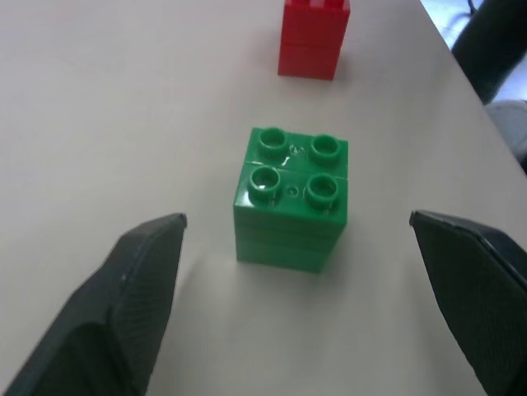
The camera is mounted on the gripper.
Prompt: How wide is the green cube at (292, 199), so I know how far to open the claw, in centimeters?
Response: approx. 3.1 cm

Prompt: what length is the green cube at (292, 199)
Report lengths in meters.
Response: approx. 0.044 m

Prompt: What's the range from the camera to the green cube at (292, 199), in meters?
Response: approx. 0.090 m

